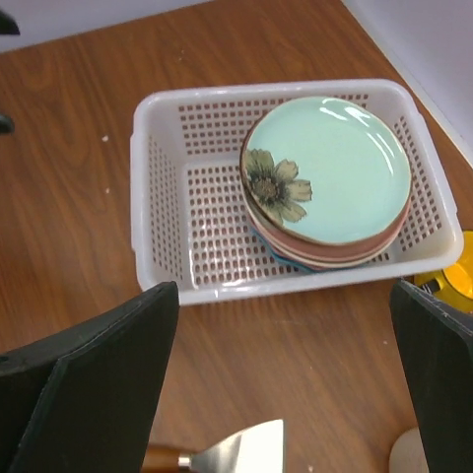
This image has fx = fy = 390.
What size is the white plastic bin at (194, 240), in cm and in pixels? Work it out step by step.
Real span ≈ 35.4 cm
Edges: (131, 203), (441, 165)
Span in the image = √((441 - 131)² + (203 - 165)²) = 312 px
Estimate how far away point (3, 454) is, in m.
0.062
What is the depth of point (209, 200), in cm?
52.5
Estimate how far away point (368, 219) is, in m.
0.426
